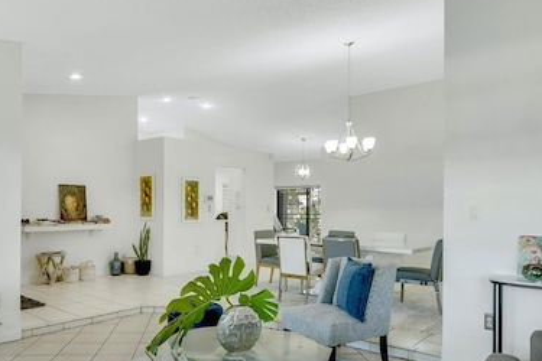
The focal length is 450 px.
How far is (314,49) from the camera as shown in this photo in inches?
200

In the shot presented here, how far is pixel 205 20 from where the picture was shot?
13.3 ft

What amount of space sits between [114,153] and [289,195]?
260 inches

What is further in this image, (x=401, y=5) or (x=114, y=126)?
(x=114, y=126)

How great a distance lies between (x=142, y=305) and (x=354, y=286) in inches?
107

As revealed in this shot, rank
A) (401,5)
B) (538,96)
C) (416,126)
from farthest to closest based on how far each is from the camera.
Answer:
1. (416,126)
2. (401,5)
3. (538,96)

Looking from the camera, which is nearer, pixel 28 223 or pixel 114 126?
pixel 28 223

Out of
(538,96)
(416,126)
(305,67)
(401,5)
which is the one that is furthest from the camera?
(416,126)

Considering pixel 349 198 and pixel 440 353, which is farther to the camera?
pixel 349 198

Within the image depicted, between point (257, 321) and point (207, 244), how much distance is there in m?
5.70

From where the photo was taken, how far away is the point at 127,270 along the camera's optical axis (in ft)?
23.6

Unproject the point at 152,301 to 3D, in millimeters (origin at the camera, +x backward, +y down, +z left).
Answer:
(-5235, 1467, 1447)

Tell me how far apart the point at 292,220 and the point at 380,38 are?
848cm

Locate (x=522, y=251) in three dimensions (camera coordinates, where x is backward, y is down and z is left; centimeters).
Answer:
(-325, 50, -169)

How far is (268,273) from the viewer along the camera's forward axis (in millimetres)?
7927

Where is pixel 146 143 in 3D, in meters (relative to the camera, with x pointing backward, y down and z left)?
(-7.40, -0.60, 2.09)

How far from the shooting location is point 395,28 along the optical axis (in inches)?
181

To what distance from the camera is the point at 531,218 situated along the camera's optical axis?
325cm

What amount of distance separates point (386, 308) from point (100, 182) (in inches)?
204

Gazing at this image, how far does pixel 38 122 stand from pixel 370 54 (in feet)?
15.4

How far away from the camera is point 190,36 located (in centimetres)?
440

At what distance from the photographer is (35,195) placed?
6332 mm

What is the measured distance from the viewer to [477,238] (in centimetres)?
344
